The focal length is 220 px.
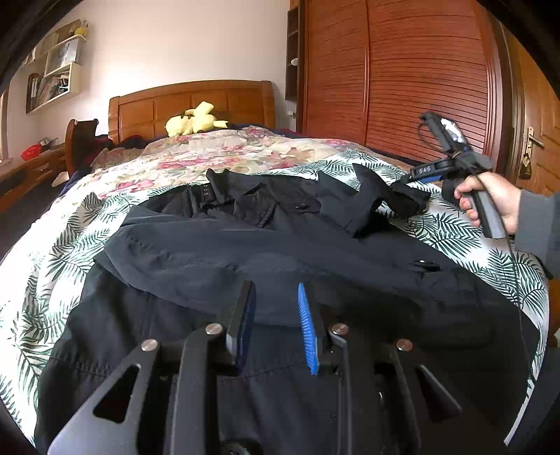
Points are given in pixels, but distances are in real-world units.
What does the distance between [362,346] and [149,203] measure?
0.425 m

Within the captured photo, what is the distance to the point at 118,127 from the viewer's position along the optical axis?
3.902 ft

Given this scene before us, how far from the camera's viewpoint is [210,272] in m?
0.228

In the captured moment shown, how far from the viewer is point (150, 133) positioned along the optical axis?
1.324 metres

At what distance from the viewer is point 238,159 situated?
820 mm

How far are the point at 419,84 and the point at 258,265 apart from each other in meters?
0.989

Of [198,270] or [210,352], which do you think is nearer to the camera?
[210,352]

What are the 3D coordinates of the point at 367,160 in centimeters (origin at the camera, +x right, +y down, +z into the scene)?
(29.1, -23.5, 63.2)

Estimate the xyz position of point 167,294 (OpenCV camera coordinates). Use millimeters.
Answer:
(-111, 61, 188)

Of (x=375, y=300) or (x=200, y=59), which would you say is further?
(x=200, y=59)

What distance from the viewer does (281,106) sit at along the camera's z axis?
178.4 centimetres

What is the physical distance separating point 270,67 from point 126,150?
1440 mm

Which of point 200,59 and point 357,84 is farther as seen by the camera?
point 200,59

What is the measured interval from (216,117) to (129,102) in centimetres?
77.4

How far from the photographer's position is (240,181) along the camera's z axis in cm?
48.6

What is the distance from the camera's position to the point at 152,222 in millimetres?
284

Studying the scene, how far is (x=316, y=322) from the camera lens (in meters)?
0.083
